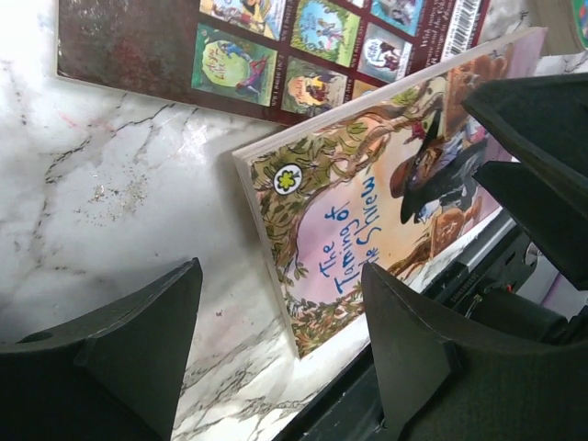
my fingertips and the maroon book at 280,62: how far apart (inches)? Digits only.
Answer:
3.2
